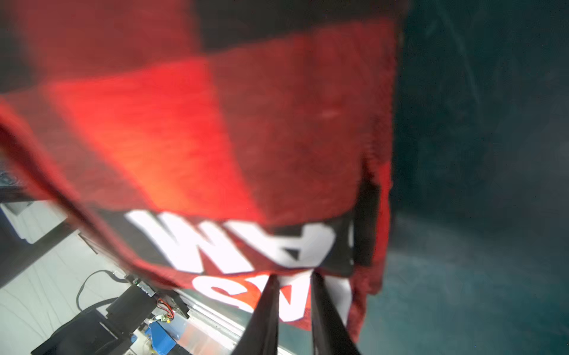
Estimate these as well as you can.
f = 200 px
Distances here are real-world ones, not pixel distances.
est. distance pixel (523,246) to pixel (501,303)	3.1 cm.
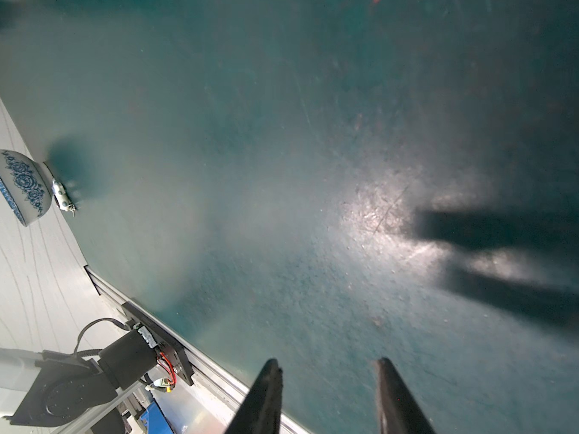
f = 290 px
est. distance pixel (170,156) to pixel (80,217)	39.1 cm.
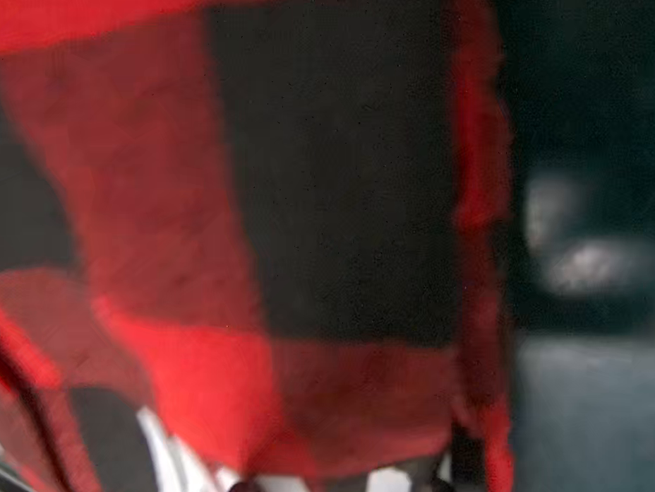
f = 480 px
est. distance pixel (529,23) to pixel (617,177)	2.9 cm.
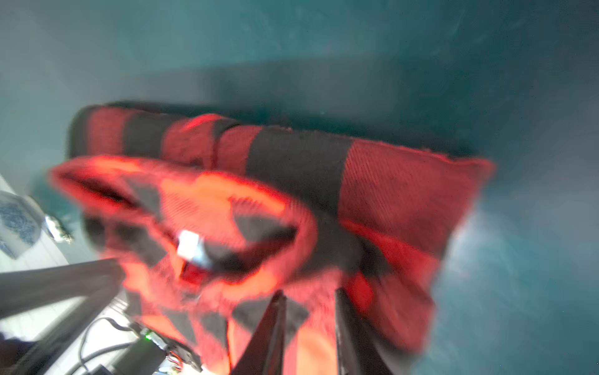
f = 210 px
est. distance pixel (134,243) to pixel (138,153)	6.3 cm.
